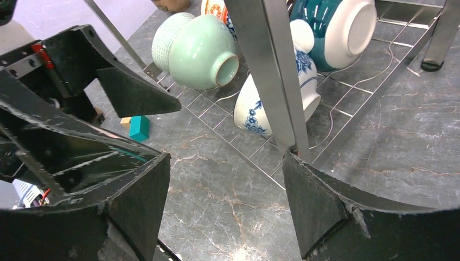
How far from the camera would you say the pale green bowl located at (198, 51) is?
~32.1 cm
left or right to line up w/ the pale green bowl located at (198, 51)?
left
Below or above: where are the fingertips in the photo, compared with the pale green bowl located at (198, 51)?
below
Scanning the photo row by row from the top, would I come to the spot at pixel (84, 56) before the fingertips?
yes
